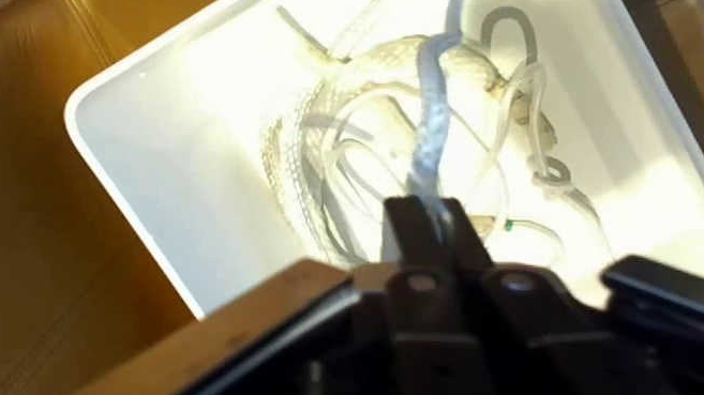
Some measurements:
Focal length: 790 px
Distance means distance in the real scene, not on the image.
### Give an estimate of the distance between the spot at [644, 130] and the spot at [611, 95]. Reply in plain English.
distance from the spot at [644, 130] to the spot at [611, 95] is roughly 3.1 cm

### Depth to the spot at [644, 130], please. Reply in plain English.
As far as I can tell, the spot at [644, 130] is 53.5 cm from the camera.

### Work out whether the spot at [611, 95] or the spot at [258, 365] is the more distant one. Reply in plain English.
In this photo, of the spot at [611, 95] and the spot at [258, 365], the more distant one is the spot at [611, 95].

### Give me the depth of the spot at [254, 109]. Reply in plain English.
The image puts the spot at [254, 109] at a depth of 58.0 cm.

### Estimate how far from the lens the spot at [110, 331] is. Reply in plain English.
The spot at [110, 331] lies at roughly 52.2 cm from the camera.

